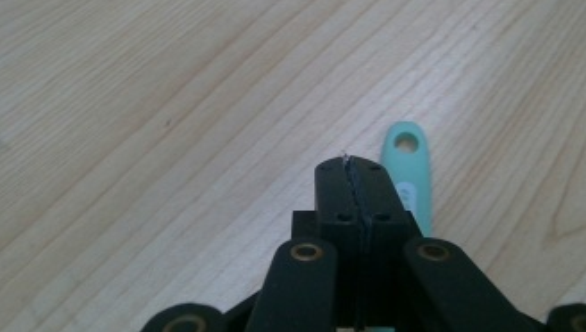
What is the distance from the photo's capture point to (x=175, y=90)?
0.152m

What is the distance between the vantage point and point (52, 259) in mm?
137

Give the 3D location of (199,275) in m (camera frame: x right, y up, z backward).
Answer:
(-0.031, -0.036, -0.128)

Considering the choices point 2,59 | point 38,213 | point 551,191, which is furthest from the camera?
point 2,59

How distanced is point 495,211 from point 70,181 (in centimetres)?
15.0

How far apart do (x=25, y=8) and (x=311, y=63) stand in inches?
5.24

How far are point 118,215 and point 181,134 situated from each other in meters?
0.036

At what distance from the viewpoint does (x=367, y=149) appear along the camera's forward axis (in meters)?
0.134

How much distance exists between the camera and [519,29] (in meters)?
0.141

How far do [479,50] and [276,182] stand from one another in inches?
3.52

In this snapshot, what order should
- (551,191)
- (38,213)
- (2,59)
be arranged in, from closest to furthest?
1. (551,191)
2. (38,213)
3. (2,59)

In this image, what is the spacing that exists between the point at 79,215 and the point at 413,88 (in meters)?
0.129

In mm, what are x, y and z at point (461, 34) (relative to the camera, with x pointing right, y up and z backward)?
(64, 50, -144)

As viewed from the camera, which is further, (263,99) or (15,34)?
(15,34)

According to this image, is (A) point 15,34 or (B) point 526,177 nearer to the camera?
(B) point 526,177

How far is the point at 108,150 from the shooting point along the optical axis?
0.485 feet

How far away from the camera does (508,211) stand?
0.121 metres

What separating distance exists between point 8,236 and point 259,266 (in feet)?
0.306

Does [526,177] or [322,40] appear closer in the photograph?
[526,177]

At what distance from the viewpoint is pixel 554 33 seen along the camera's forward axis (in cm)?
13.9

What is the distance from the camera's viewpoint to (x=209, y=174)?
0.457 ft

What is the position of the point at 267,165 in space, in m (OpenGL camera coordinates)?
(-0.009, 0.000, -0.137)

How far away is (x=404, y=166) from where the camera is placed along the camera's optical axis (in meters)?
0.119
